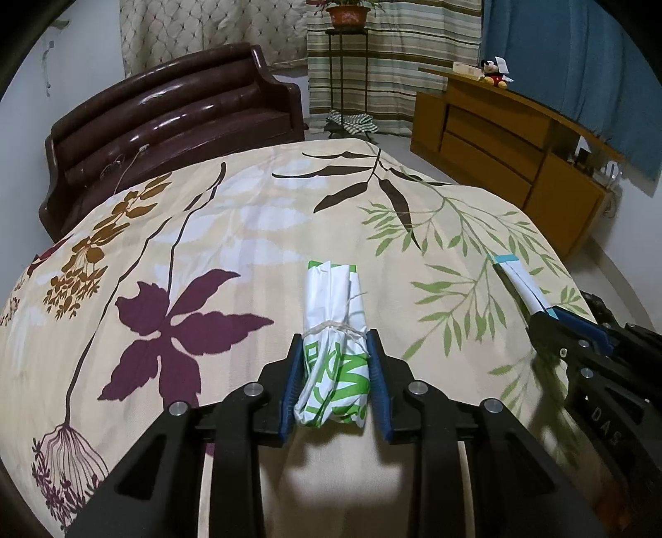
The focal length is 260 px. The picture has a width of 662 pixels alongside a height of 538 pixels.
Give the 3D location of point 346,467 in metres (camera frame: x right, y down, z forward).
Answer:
(0.005, 0.085, 0.091)

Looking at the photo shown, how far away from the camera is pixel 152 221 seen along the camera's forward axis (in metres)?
0.214

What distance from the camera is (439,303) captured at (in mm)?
147

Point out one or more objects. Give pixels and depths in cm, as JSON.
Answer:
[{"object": "leaf-patterned bedspread", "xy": [207, 232], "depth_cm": 19.3}, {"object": "tube", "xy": [519, 282], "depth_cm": 14.3}, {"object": "rolled white-and-green plastic bag", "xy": [335, 331], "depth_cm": 10.5}, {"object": "dark brown sofa", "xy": [166, 120], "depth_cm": 124.1}, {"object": "plant stand", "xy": [341, 79], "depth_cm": 148.6}]

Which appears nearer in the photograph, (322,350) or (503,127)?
(322,350)

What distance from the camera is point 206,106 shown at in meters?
1.358

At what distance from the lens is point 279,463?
9.2 cm

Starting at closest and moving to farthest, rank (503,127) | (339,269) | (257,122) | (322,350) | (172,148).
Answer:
1. (322,350)
2. (339,269)
3. (503,127)
4. (172,148)
5. (257,122)

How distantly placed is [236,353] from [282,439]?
7.4cm

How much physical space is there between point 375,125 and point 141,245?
1.897m

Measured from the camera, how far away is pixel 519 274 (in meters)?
0.149

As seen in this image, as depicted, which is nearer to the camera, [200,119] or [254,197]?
[254,197]

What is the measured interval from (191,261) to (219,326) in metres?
0.068

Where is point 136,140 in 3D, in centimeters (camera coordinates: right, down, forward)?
(-137.4, -95.3, 115.8)

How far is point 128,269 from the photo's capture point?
17.0cm

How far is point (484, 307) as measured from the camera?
14.3 cm

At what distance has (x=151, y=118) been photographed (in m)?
1.199

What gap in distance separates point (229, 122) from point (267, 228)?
1679 mm
